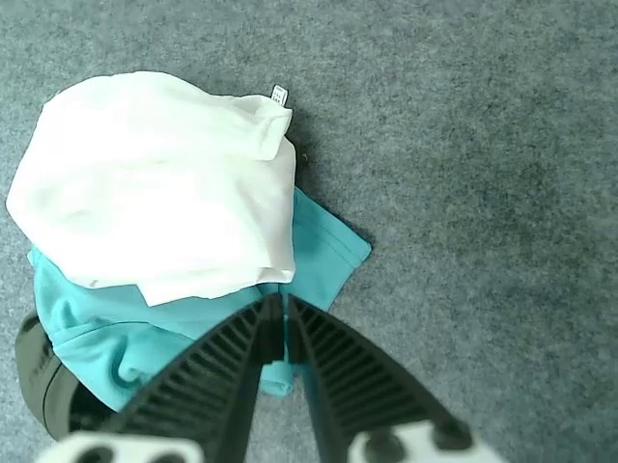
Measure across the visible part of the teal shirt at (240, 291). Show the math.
Real span: about 17.7 cm
Endpoints: (48, 335), (358, 265)
Span in pixels = sqrt((358 - 48)^2 + (335 - 265)^2) = 318 px
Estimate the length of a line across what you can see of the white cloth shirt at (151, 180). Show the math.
Real span: about 12.1 cm
Endpoints: (150, 304), (152, 72)
Span in pixels = sqrt((152 - 150)^2 + (304 - 72)^2) = 232 px
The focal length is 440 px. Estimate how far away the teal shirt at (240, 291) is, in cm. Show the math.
Distance = focal length * real span / span in pixels = 440 * 17.7 / 318 = 24.5 cm
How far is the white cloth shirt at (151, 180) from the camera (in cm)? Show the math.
Distance = focal length * real span / span in pixels = 440 * 12.1 / 232 = 22.9 cm
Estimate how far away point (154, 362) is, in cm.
24.1
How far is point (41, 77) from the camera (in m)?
0.29
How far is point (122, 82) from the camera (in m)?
0.23
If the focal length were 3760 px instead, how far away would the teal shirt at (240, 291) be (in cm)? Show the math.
Distance = focal length * real span / span in pixels = 3760 * 17.7 / 318 = 209.3 cm
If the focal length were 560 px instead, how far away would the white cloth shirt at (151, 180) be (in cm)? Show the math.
Distance = focal length * real span / span in pixels = 560 * 12.1 / 232 = 29.2 cm
